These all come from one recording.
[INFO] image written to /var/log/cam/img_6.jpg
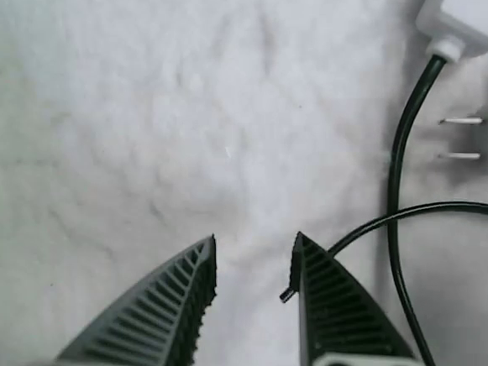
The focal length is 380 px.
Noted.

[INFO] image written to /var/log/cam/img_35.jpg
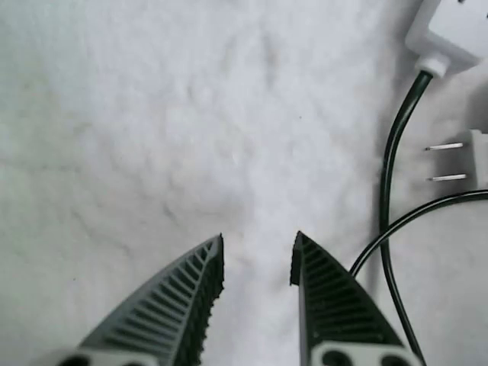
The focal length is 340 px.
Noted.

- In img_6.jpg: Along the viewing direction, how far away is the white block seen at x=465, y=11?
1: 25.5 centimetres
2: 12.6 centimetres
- 2
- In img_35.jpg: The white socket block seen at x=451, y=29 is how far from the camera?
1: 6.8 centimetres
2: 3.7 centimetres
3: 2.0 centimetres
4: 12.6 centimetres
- 4
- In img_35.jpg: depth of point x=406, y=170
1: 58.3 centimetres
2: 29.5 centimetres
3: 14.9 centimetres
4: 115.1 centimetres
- 3
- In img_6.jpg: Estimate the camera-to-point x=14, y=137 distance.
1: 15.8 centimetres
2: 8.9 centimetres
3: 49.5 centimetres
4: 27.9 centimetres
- 1
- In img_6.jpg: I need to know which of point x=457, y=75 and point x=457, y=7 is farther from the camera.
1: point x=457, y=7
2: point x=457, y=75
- 2
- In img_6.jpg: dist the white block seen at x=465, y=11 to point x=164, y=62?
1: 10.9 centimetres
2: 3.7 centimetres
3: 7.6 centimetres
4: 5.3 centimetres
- 1
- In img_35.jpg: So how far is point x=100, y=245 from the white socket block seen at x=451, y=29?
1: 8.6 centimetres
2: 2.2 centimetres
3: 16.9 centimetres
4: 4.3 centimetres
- 3
